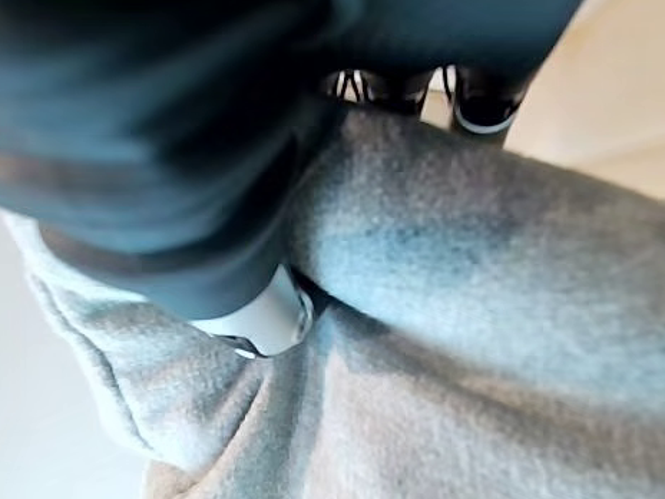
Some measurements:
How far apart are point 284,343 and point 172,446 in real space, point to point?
About 44 millimeters.
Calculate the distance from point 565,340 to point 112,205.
My estimate is 85 millimeters.
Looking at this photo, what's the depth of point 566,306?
Roughly 90 millimeters.
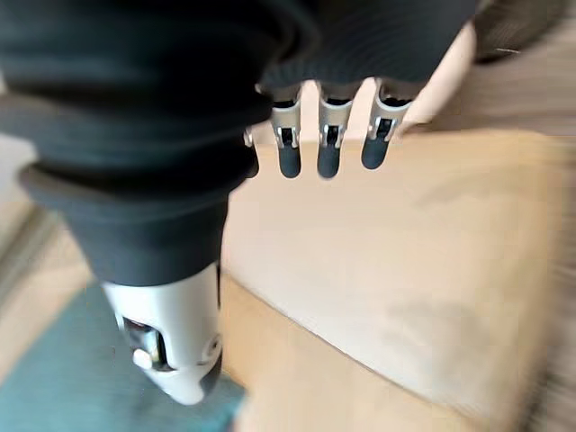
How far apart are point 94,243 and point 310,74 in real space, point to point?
About 67 millimeters.
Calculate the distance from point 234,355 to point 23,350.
My estimate is 475 millimeters.
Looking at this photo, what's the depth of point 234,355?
Roughly 468 millimeters.
